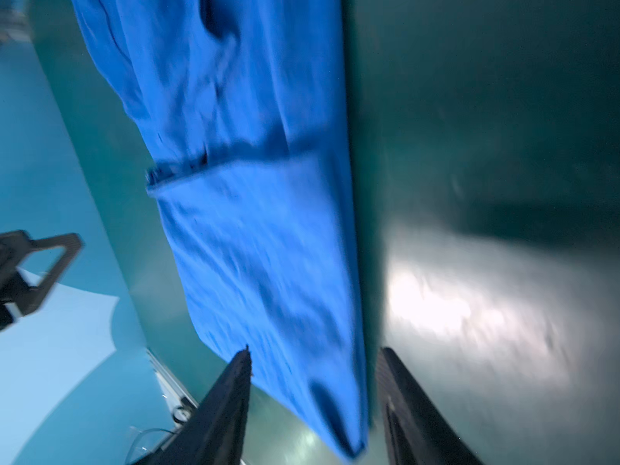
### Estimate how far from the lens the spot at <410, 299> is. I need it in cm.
About 13 centimeters

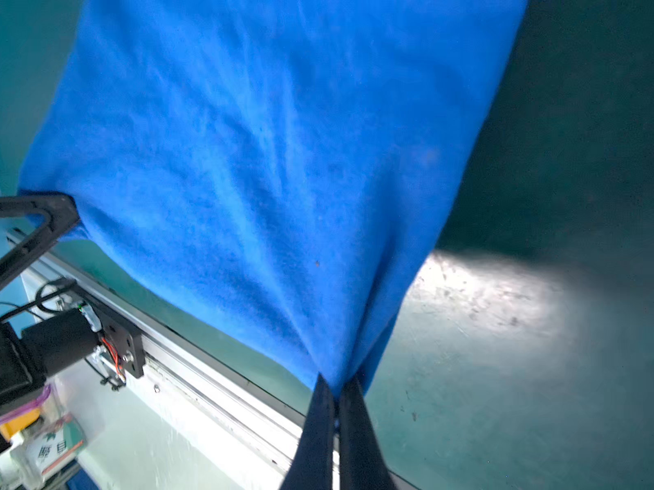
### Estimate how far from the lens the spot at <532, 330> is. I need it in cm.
About 13 centimeters

